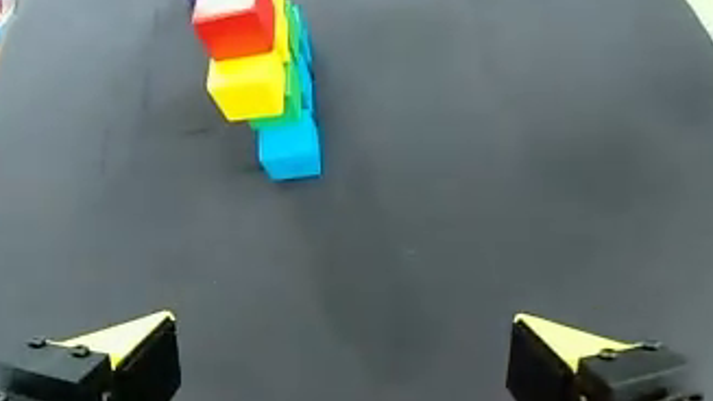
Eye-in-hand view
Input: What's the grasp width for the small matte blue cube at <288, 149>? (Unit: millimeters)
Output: roughly 35 mm
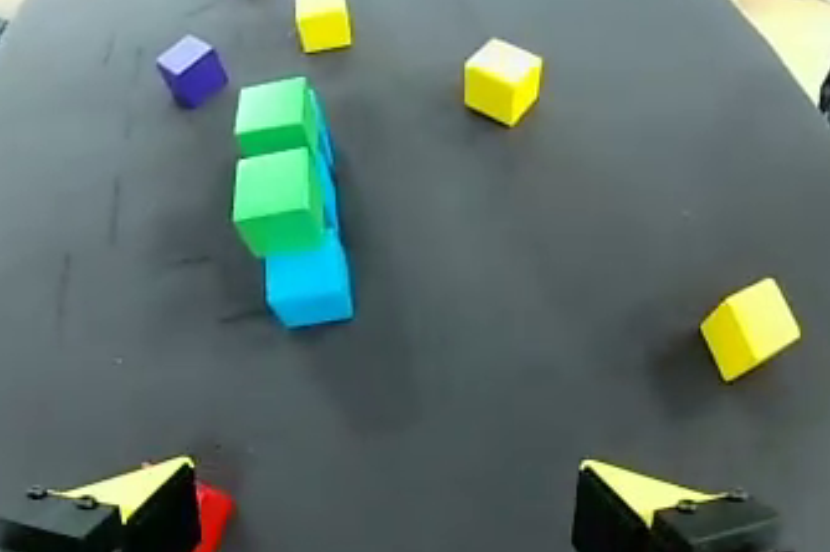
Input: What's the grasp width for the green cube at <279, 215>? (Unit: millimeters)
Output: roughly 33 mm
